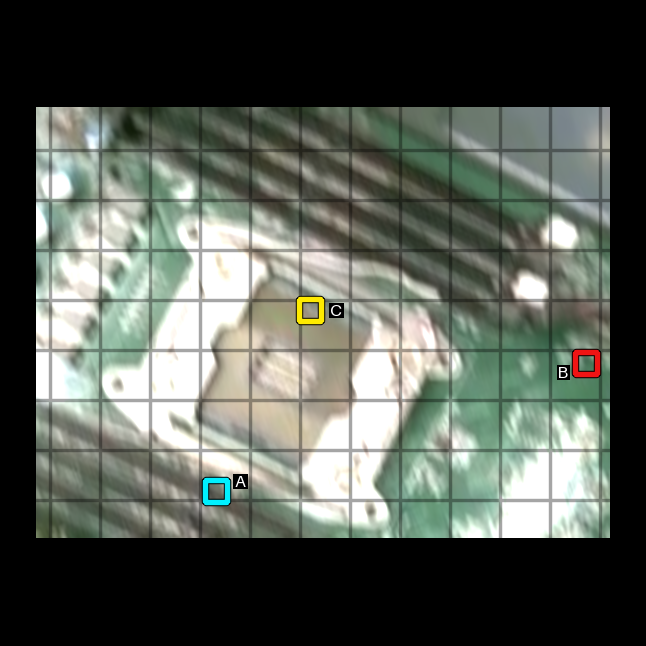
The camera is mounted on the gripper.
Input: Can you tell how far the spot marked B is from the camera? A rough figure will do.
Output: ~278 millimetres.
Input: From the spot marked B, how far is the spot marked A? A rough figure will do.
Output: ~133 millimetres.
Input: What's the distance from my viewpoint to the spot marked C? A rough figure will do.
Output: ~271 millimetres.
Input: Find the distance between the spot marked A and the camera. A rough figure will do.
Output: ~258 millimetres.
